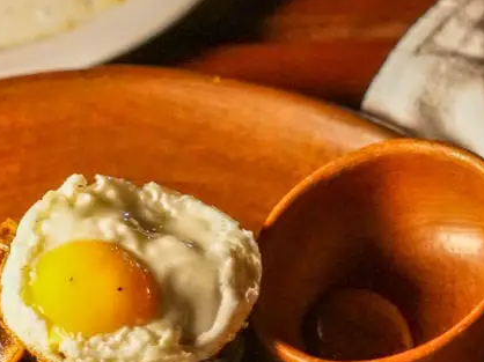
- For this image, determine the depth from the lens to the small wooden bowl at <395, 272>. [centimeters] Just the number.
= 56.8
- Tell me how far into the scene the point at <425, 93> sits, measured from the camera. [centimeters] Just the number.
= 61.5
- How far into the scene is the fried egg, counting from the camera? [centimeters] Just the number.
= 49.8
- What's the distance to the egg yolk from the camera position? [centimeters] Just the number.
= 49.5
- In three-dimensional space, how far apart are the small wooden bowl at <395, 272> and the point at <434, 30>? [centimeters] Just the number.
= 11.2
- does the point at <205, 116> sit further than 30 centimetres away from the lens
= Yes.
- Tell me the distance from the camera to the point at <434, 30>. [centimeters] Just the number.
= 63.5
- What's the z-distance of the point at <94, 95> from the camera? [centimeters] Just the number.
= 60.5
